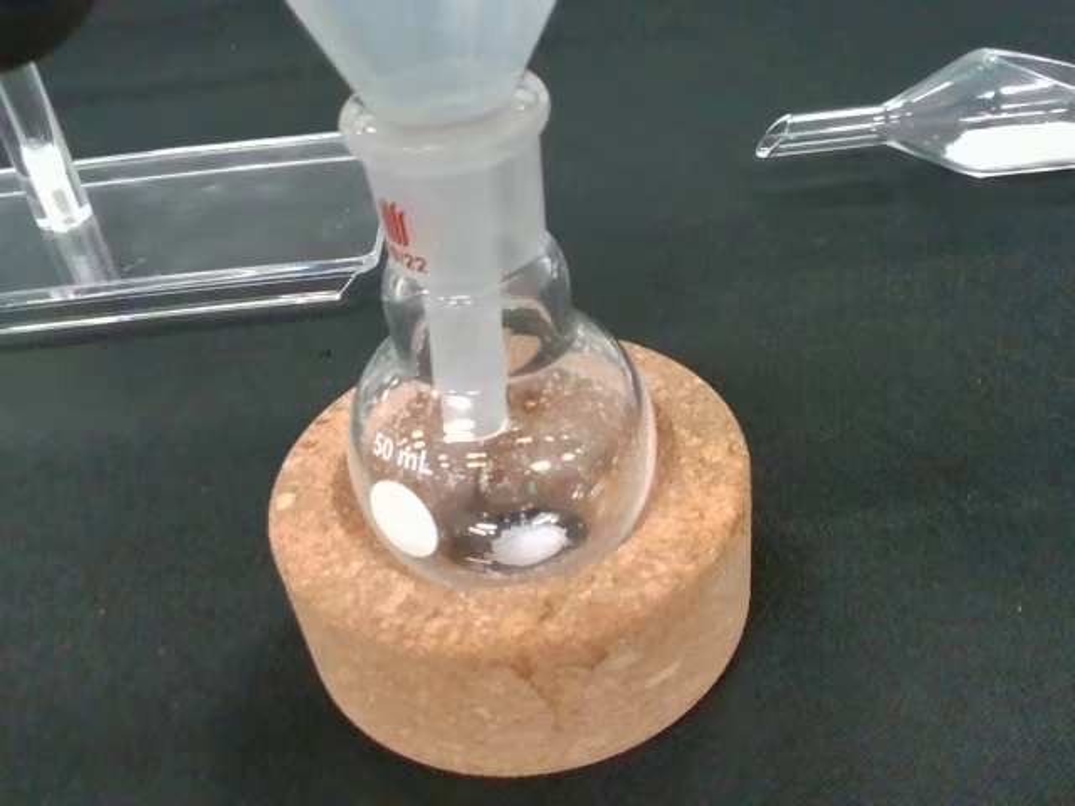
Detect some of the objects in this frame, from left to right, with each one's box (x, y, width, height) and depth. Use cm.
- clear plastic tray: [0, 133, 381, 203]; 30.5 cm
- clear glass tube: [0, 64, 116, 220]; 29.4 cm
- cork ring stand: [269, 346, 482, 431]; 14.1 cm
- white plastic funnel: [289, 0, 265, 126]; 12.1 cm
- glass weighing funnel: [291, 0, 364, 586]; 14.6 cm
- glass round-bottom flask: [349, 238, 306, 348]; 14.7 cm
- glass weighing funnel: [756, 49, 319, 129]; 28.9 cm

